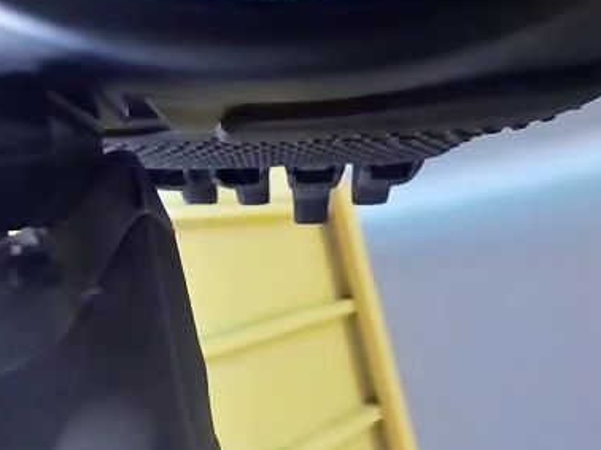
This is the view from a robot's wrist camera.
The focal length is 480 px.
How far away does point (242, 153) sit from the point where this was shot? Use centimeters. Round it. Digits only.

8

How far away does point (183, 102) sit from the point where this was shot? Use centimeters. Round it. Digits only.

6

How far away does point (116, 358) sit from the point where this was shot? Use centimeters. Round it. Digits only.

6

How far away does point (550, 91) sit from the point where this was shot? Use centimeters. Round it. Digits only.

6

How far away does point (312, 139) sit from the point where this was shot? Use centimeters. Round it. Digits only.

7

How far away does point (550, 75) sit from the point where this was shot? Use centimeters. Round it. Digits only.

6

Could you work out the distance between point (550, 75) and point (183, 102)? Use centimeters. Round it. Digits only.

4

Where along the depth axis is point (188, 355), counting from the camera? Use centimeters. Round it. Digits only.

7

